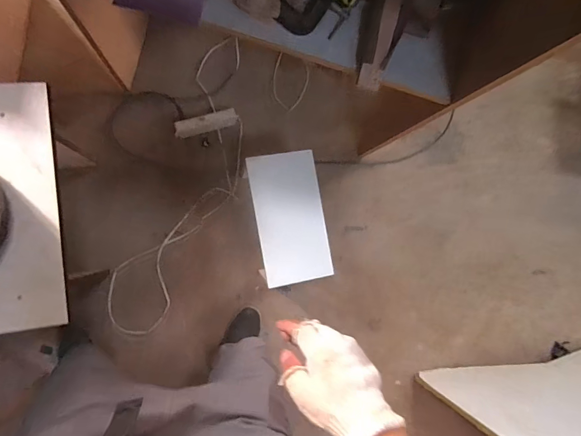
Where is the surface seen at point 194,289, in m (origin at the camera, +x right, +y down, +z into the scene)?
(-0.304, 0.226, 1.093)

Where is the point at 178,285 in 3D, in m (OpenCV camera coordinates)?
(-0.352, 0.212, 1.078)

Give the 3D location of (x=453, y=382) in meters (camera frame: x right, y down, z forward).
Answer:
(0.529, 0.534, 1.117)

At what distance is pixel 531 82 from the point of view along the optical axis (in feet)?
3.984

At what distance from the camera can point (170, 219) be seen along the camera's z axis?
112.0 centimetres

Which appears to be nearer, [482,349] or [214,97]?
[214,97]

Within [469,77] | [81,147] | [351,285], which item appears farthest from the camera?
[351,285]

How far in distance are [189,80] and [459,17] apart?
0.839 meters

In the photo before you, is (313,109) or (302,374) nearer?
(302,374)

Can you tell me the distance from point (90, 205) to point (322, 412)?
993mm

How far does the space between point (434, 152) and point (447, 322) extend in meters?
0.605

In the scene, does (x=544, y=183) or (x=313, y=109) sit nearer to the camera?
(x=313, y=109)

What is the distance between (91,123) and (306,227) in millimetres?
727

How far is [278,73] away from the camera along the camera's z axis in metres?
1.146

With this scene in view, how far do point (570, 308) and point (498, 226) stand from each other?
0.429 metres

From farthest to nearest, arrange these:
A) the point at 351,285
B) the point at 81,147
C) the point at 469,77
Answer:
the point at 351,285 > the point at 81,147 > the point at 469,77

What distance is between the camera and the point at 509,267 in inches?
49.79

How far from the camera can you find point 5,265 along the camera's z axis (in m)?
0.620

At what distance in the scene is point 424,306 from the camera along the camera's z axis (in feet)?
3.952

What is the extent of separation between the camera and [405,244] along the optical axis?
47.44 inches

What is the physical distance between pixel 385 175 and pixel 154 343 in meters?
0.922

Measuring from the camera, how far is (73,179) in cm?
103.7

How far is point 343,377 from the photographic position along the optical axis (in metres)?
0.351
